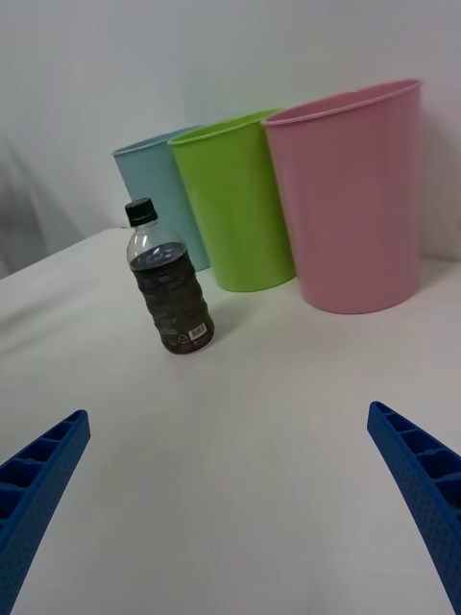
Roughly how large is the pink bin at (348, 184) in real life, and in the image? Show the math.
Actual size ≈ 26.1 cm
Edge pixels: (340, 95), (389, 306)
Apparent size = sqrt((389 - 340)^2 + (306 - 95)^2) = 217 px
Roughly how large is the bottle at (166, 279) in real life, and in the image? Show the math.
Actual size ≈ 18.2 cm
Edge pixels: (134, 201), (196, 348)
Apparent size = sqrt((196 - 134)^2 + (348 - 201)^2) = 160 px
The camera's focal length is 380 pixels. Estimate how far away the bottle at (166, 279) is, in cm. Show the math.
Depth = focal length * actual size / apparent size = 380 * 18.2 / 160 = 43.2 cm
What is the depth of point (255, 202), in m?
0.489
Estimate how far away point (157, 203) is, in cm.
60.3
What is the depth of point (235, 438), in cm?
33.0
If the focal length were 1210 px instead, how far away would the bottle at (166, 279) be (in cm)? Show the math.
Depth = focal length * actual size / apparent size = 1210 * 18.2 / 160 = 137.6 cm
